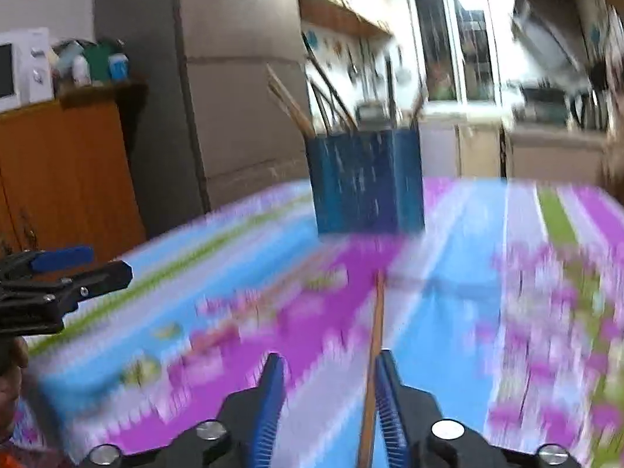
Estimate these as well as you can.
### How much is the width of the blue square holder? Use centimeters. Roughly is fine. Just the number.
14

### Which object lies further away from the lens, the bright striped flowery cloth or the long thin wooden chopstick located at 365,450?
bright striped flowery cloth

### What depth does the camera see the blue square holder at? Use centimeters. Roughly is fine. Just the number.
42

